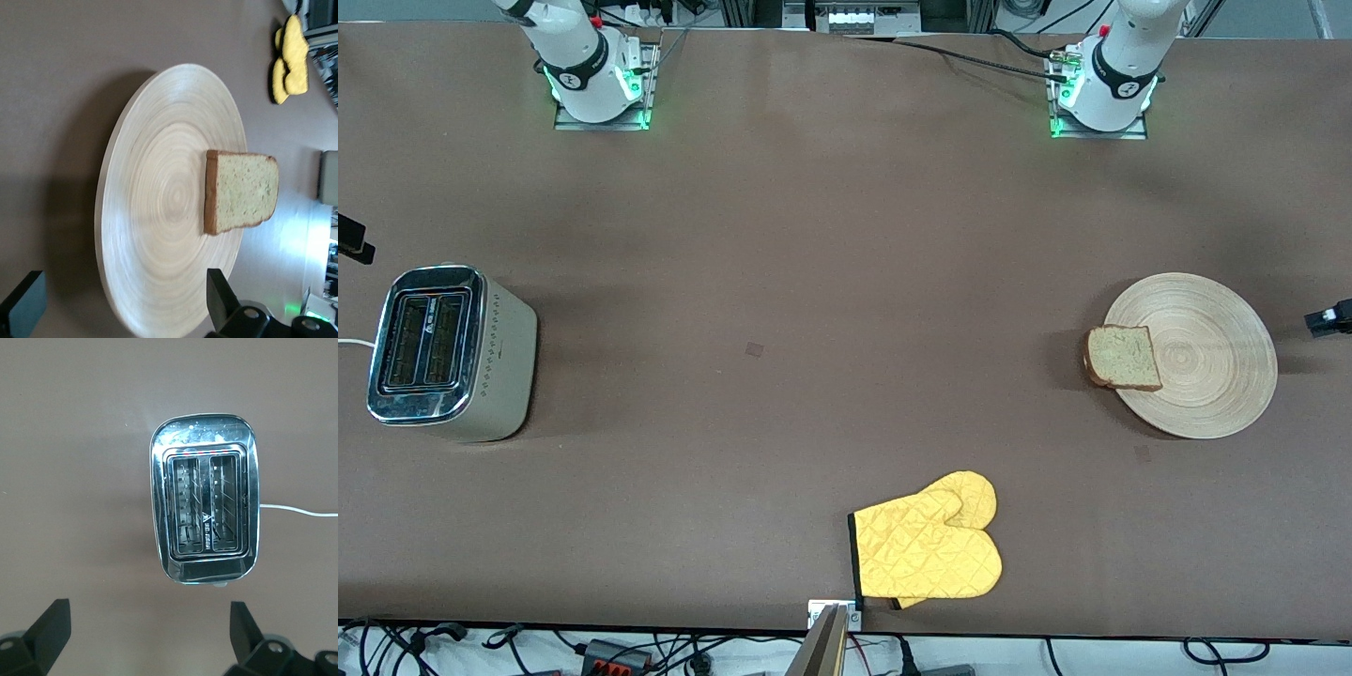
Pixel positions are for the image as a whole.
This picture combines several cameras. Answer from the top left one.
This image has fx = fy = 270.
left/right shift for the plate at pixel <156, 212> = 23 mm to the right
